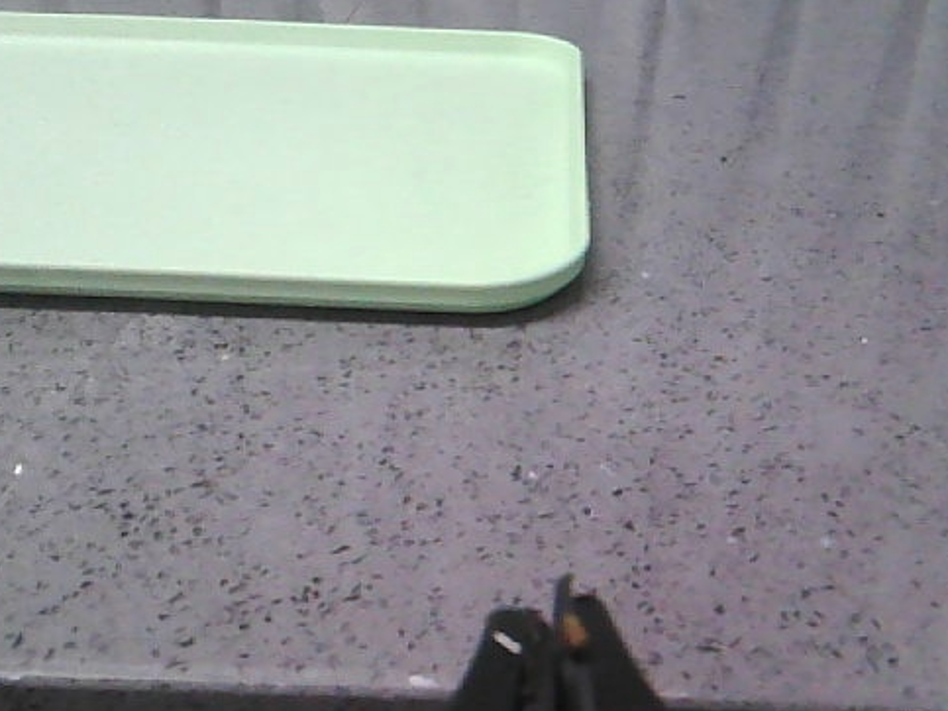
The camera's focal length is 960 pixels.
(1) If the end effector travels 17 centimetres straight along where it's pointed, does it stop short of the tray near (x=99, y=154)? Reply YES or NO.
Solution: YES.
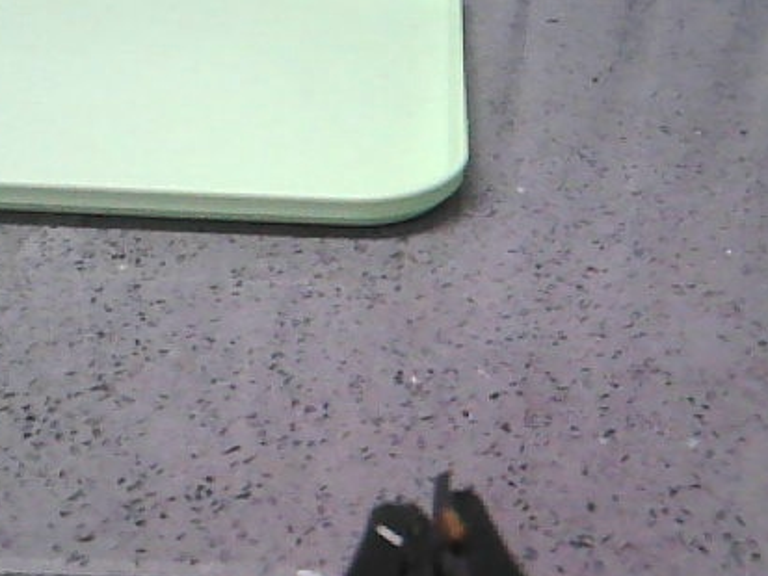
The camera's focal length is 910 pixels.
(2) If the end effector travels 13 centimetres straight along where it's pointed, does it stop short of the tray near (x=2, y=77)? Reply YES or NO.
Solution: YES.
